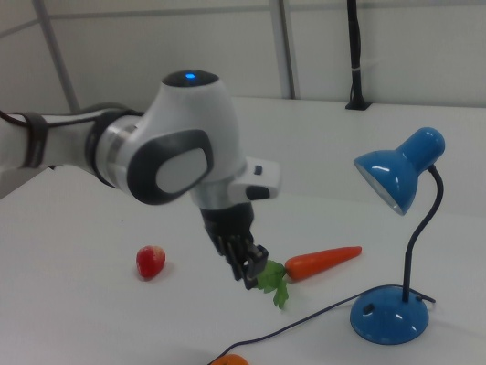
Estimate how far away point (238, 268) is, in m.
0.893
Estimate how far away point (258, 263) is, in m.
0.810
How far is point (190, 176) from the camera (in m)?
0.663
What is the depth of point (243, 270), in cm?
84.9
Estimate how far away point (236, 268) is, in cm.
88.9
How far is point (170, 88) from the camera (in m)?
0.652
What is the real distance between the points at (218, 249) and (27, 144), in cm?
34.0
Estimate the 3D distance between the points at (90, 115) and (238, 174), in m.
0.198
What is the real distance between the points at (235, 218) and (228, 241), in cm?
7.0
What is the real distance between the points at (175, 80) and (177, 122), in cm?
5.1
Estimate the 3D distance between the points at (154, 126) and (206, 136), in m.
0.065
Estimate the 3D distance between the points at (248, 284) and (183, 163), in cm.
28.9
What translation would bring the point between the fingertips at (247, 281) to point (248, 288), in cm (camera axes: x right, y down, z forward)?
0.4, 1.0, -1.9
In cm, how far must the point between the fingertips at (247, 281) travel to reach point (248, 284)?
2.4
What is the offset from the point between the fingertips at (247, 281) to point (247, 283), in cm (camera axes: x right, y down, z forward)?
0.2, 0.0, -2.7
